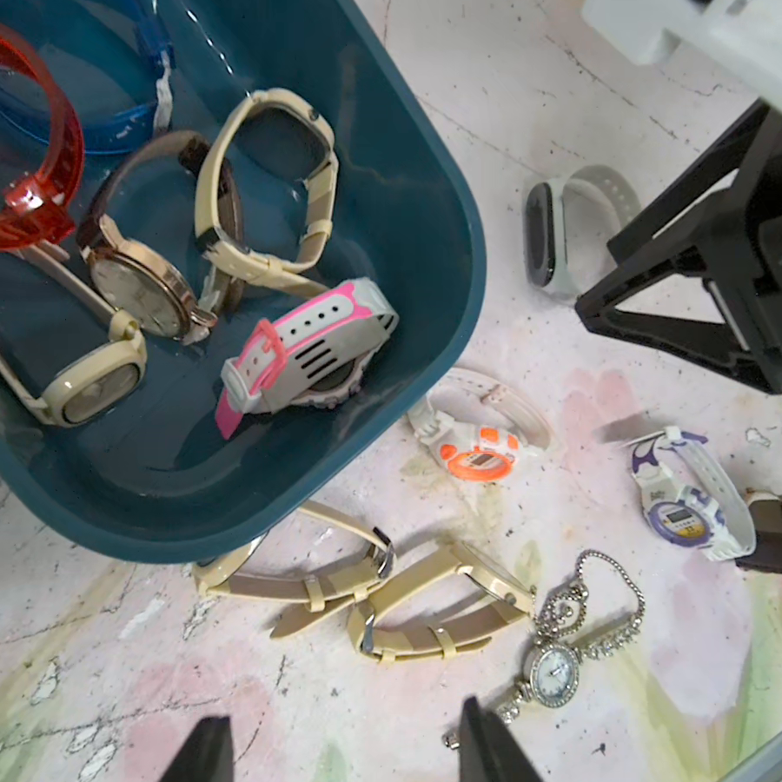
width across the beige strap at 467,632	1.6 in
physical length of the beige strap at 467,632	2.3 in
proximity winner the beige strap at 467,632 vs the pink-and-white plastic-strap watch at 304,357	the pink-and-white plastic-strap watch
